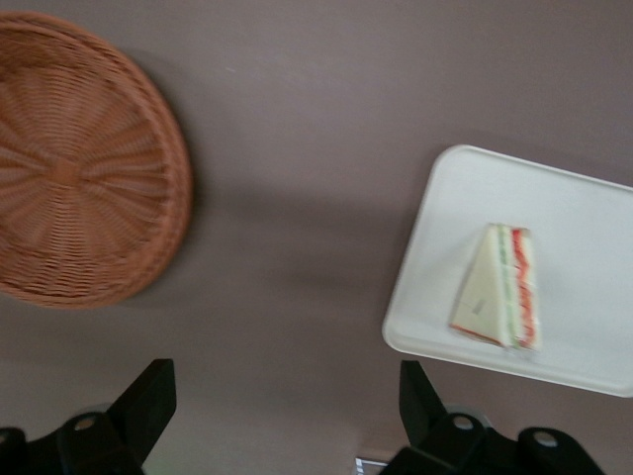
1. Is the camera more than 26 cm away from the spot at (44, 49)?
yes
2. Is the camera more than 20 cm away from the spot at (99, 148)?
yes
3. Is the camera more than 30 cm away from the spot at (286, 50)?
yes
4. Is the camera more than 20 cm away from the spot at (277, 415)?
yes
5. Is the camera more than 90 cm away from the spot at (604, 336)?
no
